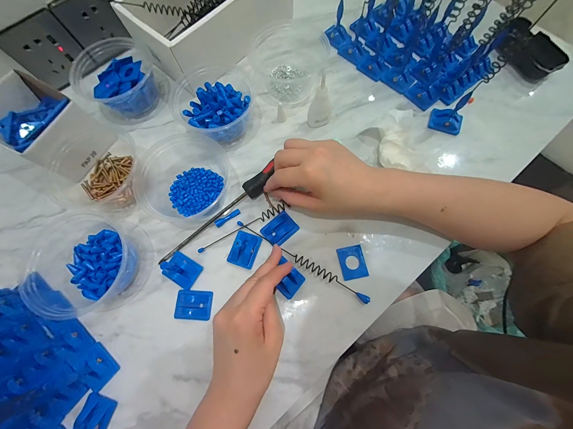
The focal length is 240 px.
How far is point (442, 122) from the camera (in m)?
0.348
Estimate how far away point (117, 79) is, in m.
0.343
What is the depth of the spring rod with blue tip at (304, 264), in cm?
31.2
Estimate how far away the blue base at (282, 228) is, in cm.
32.6
